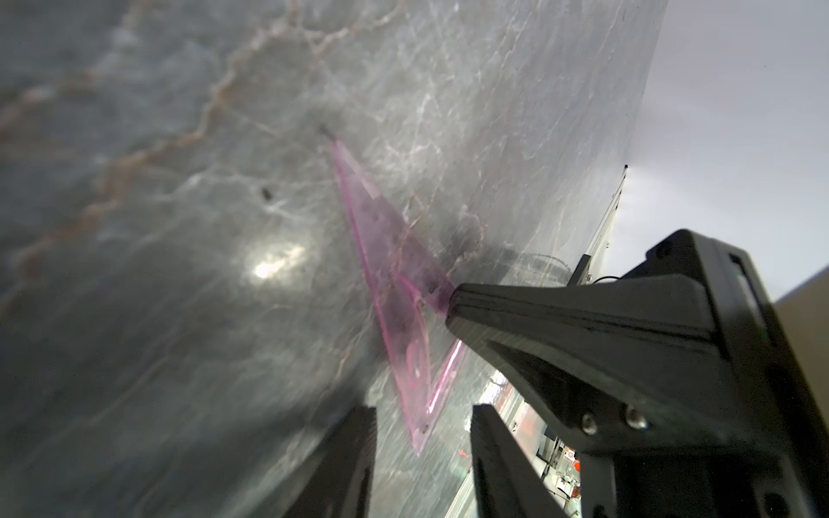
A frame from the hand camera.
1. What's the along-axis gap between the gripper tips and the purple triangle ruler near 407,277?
about 1.8 cm
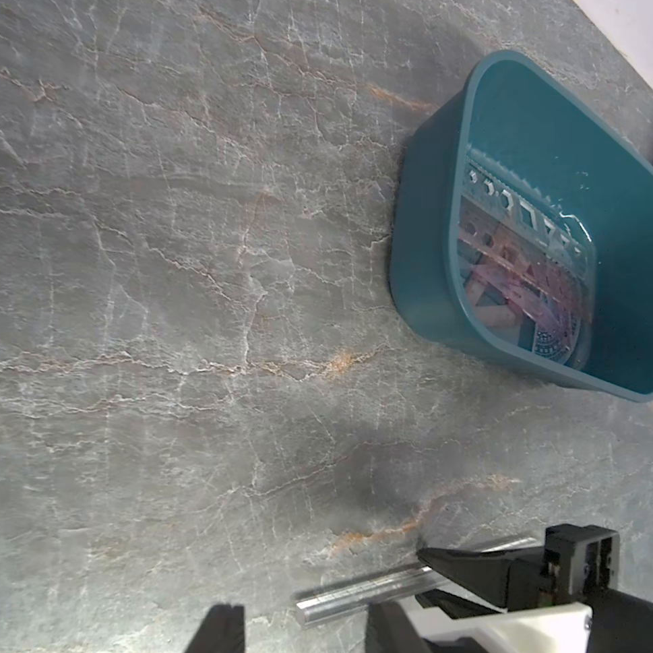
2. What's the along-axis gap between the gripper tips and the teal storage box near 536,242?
about 30.1 cm
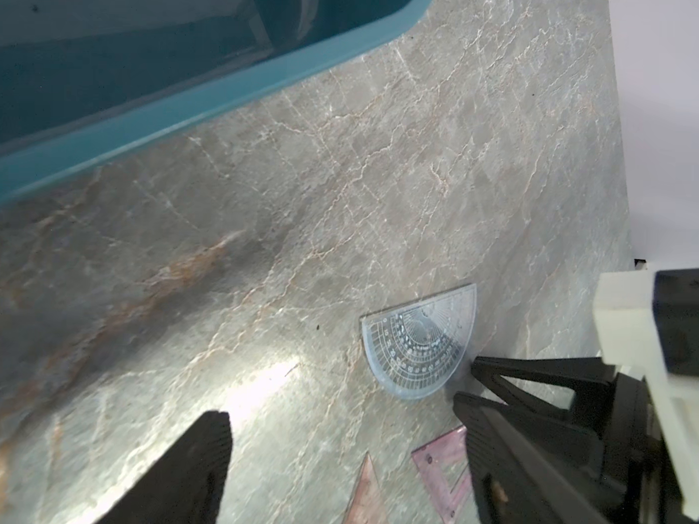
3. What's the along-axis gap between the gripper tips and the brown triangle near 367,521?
about 3.5 cm
